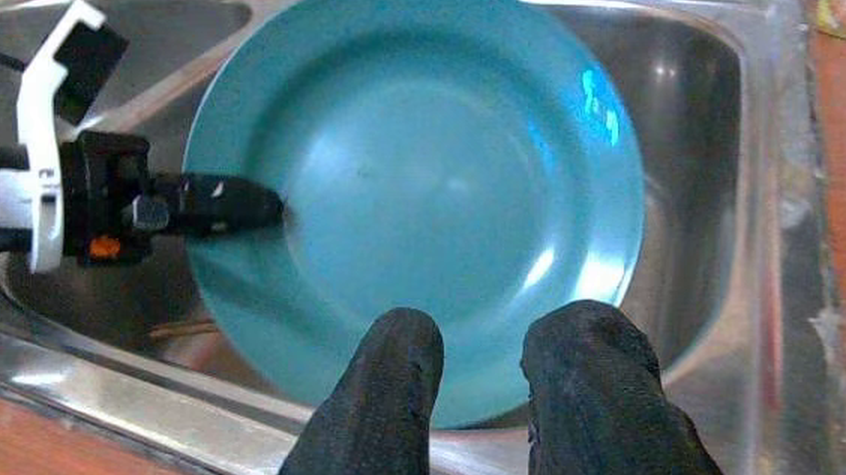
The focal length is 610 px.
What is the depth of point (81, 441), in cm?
18.9
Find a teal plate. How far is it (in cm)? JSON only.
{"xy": [443, 140], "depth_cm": 30.5}
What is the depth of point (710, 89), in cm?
36.5
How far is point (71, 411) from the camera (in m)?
0.194
